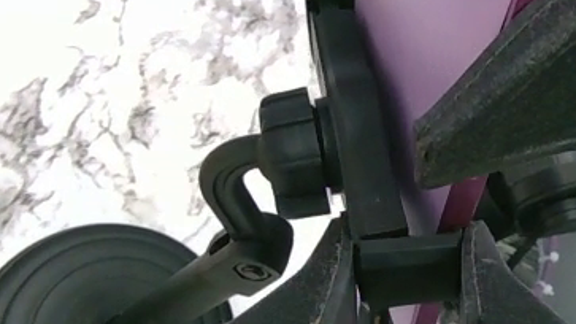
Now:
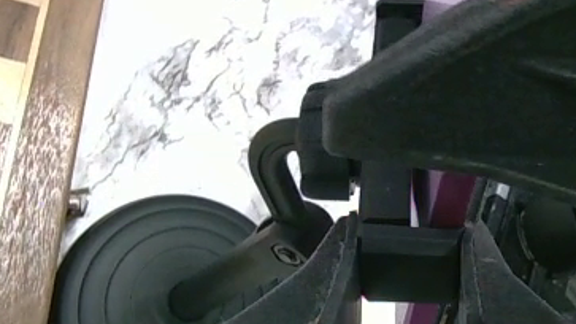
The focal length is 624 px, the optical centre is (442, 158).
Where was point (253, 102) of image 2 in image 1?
[126, 137]
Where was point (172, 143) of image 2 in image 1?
[40, 203]
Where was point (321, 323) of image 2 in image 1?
on the gripper
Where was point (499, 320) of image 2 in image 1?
on the gripper
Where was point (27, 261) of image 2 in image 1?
out of view
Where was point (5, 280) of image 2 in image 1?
out of view
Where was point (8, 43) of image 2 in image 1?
out of view
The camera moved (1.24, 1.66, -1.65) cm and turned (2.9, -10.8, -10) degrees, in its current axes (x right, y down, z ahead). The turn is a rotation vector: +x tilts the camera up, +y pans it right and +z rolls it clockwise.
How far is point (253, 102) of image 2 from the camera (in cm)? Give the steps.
In image 1: (126, 137)
Lens distortion: small
Corrected for the turn = (126, 137) rotated by (-2.9, 10.8, 10) degrees = (267, 128)
Parallax in y = 128 - 102 = 26 px
Pixels from centre = 128 - 158 = -30 px
Depth = (focal length * move down - pixels from centre * move ahead) / parallax = (624 * 1.66 - (-30) * (-1.65)) / 26 = (1035.84 - 49.5) / 26 = 986.34 / 26 = 37.9 cm
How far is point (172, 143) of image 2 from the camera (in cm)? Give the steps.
In image 1: (40, 203)
Lens distortion: small
Corrected for the turn = (40, 203) rotated by (-2.9, 10.8, 10) degrees = (185, 175)
Parallax in y = 175 - 143 = 32 px
Pixels from centre = 175 - 158 = 17 px
Depth = (focal length * move down - pixels from centre * move ahead) / parallax = (624 * 1.66 - 17 * (-1.65)) / 32 = (1035.84 - (-28.05)) / 32 = 1063.89 / 32 = 33.2 cm
